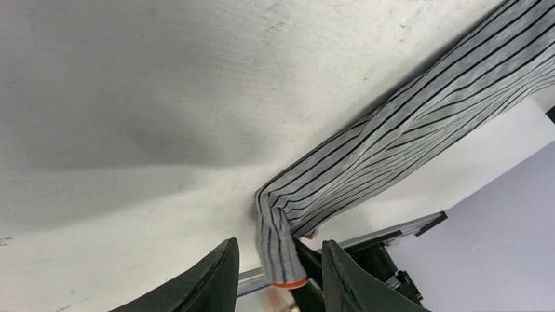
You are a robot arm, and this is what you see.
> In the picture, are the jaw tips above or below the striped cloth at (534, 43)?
below
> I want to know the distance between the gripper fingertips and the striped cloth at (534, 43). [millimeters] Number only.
156
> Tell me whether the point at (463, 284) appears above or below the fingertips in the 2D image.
below
